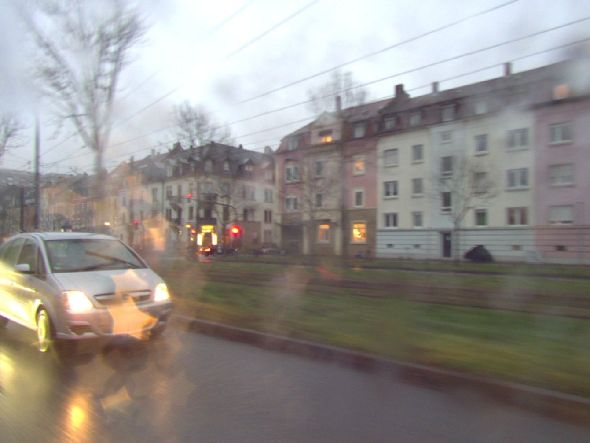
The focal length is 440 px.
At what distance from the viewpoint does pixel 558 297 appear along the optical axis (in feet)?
32.3

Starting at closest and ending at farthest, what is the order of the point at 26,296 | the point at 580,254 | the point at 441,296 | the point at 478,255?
the point at 26,296
the point at 441,296
the point at 580,254
the point at 478,255

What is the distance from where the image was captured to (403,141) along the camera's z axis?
42351 mm

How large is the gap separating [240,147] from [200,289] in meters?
22.0

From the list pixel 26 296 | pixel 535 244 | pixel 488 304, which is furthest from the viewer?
pixel 535 244

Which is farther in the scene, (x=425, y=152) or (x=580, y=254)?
(x=425, y=152)

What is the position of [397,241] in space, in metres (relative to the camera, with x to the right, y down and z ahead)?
(10.02, 1.84, 42.10)

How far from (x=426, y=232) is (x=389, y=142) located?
965 centimetres

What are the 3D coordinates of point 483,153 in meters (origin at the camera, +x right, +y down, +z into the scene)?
(16.01, -5.64, 36.70)

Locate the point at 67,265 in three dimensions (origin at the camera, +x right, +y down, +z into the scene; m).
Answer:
(-4.00, 0.76, 7.92)

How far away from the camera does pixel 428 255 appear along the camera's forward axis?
39.6 m

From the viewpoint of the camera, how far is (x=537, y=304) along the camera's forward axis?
875cm

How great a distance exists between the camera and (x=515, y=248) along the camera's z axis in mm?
34808

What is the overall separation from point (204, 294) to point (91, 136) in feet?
18.7

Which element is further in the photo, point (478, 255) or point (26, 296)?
point (478, 255)

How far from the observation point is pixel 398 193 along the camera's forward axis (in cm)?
4232

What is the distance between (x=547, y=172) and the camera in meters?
33.2

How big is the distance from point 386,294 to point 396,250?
32.3m

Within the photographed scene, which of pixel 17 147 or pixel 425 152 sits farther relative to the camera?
pixel 425 152

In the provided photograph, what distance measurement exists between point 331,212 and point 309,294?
120 ft

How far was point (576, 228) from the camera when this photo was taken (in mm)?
31638

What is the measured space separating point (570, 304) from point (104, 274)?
29.3 ft

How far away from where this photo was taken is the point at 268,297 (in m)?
9.87
